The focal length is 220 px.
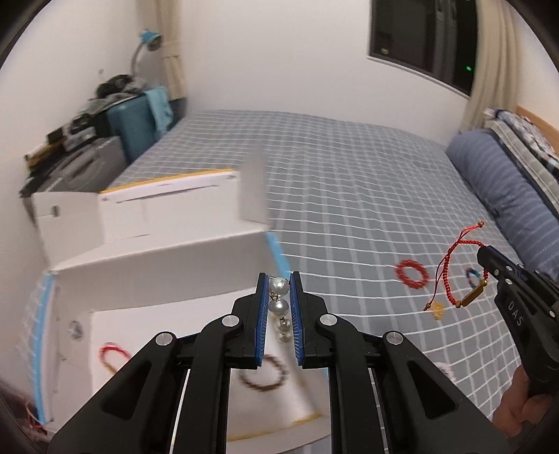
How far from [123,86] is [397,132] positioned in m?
1.360

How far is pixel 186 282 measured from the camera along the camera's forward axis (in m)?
0.272

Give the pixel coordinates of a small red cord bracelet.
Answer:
(112, 354)

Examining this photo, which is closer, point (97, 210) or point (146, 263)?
point (146, 263)

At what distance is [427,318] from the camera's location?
10.95 inches

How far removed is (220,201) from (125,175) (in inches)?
18.44

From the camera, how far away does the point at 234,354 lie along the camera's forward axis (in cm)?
6.2

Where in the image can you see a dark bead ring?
(264, 375)

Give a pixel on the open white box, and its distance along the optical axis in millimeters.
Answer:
(157,279), 252 millimeters

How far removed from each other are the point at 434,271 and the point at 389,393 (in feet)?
1.446

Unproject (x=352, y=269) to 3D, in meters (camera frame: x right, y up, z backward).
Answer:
(0.135, -0.072, -0.369)

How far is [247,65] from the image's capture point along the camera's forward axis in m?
0.847

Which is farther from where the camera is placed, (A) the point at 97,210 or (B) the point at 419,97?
(B) the point at 419,97

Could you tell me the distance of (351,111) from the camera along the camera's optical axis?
95.9 centimetres

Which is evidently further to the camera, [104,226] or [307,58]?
[307,58]

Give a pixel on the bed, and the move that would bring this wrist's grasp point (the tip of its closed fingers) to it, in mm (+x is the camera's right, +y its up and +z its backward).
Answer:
(349, 182), offset (221, 179, -491)

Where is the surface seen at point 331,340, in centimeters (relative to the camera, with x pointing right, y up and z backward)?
(1.9, -3.9, -6.8)

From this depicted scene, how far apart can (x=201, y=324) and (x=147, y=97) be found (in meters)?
0.977

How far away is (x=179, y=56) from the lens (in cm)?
76.1

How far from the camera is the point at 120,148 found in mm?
640

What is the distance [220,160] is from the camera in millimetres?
696
